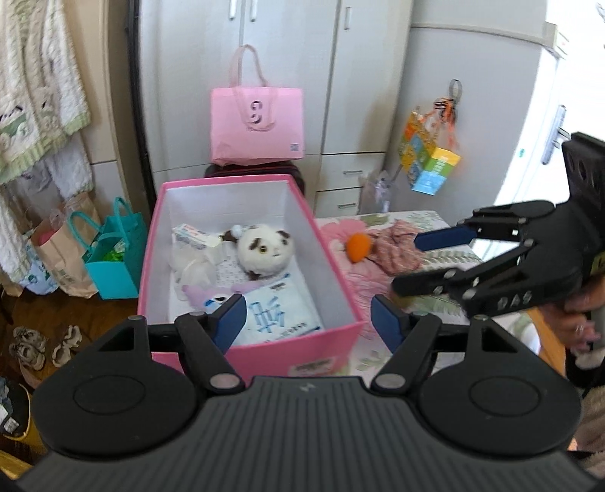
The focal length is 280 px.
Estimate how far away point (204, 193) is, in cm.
41.8
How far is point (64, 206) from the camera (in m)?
0.785
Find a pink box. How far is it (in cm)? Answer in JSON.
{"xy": [211, 204], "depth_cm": 43.3}
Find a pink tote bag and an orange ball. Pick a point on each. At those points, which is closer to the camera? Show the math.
Pink tote bag: at (255, 123), depth ≈ 87.9 cm
Orange ball: at (358, 248), depth ≈ 45.2 cm
Comparison: 45.2 < 87.9
Closer to the camera: orange ball
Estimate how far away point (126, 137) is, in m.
0.985
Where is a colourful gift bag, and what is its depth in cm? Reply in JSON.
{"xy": [112, 260], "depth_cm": 83.2}
